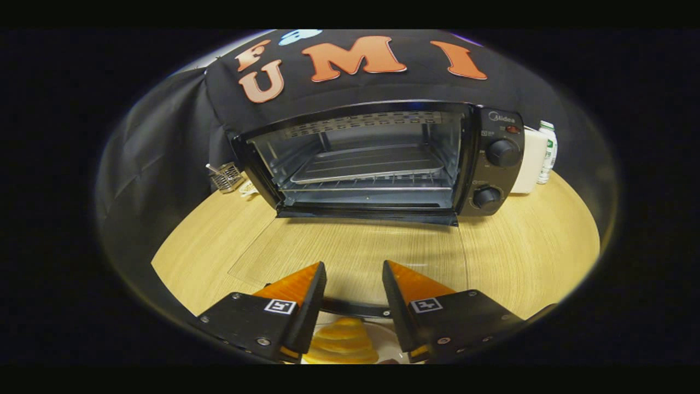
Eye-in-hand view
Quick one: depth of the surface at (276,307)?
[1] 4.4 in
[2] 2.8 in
2
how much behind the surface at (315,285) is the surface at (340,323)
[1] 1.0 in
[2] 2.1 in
1
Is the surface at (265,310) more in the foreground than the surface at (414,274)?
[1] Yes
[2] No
1
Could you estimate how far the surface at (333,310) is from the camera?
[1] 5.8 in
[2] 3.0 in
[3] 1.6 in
1
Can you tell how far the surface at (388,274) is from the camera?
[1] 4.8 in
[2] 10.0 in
1
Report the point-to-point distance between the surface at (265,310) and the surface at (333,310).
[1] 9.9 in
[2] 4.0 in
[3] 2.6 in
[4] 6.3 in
2
